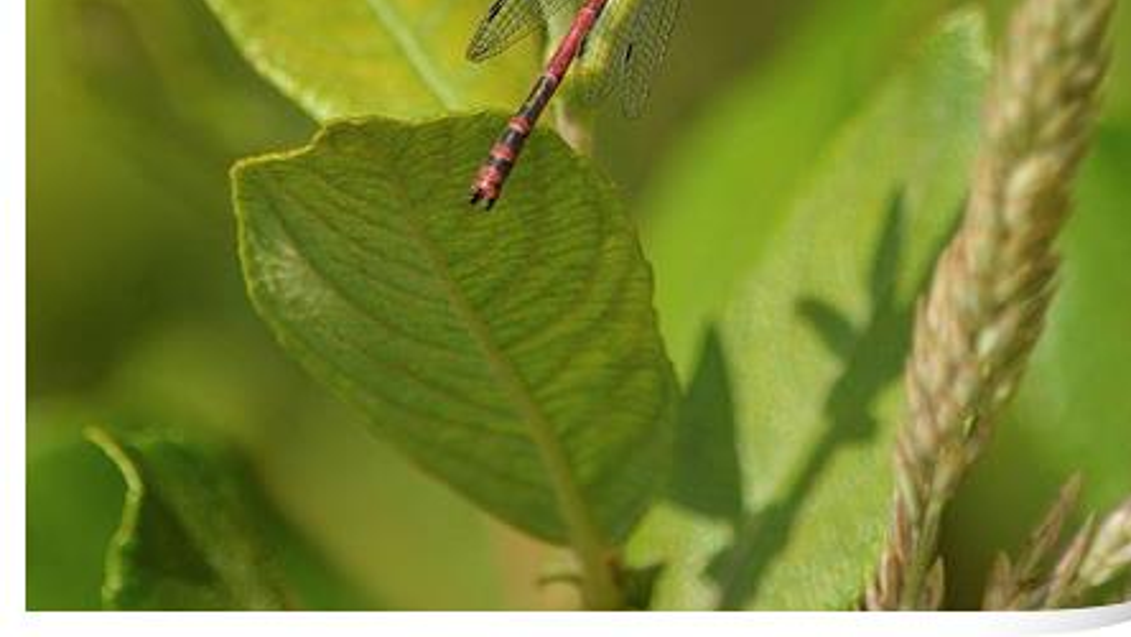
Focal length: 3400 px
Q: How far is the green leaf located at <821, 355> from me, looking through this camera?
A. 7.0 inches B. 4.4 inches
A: A
